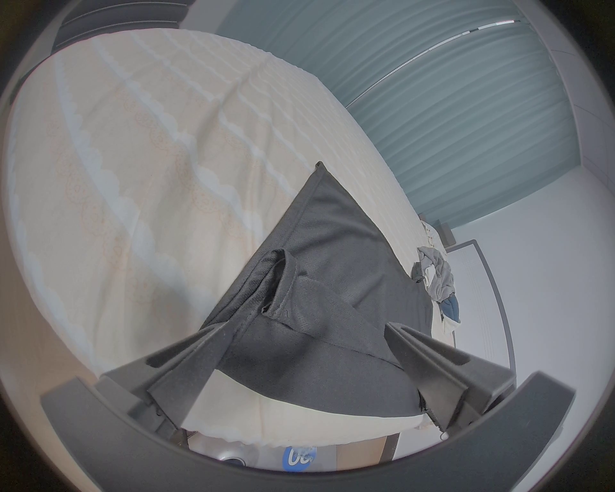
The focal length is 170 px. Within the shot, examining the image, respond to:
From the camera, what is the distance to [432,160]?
3.881 feet

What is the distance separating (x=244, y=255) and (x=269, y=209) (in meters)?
0.056

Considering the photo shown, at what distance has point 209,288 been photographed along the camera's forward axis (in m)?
0.099

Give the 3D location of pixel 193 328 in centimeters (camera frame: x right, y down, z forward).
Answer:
(-6.8, 5.0, 8.3)

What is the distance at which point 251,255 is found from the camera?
0.426 ft

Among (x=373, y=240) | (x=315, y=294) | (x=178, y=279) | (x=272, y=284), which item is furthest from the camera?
(x=373, y=240)

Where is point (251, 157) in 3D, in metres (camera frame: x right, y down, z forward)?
(-0.060, -0.098, 0.166)

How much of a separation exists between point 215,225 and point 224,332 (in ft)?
0.252

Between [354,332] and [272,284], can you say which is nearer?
[272,284]

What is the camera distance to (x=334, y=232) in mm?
213

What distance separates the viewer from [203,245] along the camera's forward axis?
105 mm

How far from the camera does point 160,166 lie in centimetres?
9.3

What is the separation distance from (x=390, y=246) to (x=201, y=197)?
14.25 inches

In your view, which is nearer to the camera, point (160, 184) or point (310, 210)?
point (160, 184)

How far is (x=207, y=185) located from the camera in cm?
12.1

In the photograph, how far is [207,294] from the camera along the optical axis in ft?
0.317

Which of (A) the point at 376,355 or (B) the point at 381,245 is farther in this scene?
(B) the point at 381,245

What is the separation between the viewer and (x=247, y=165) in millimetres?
159

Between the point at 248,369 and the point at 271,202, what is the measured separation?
0.146 meters

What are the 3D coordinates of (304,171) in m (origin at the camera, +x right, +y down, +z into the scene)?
(-0.003, -0.109, 0.230)

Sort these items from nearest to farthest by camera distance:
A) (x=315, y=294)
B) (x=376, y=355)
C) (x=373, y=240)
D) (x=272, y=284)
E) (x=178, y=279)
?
(x=178, y=279) < (x=272, y=284) < (x=315, y=294) < (x=376, y=355) < (x=373, y=240)

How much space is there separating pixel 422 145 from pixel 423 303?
55.62 inches

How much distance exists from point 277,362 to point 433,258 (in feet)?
2.623
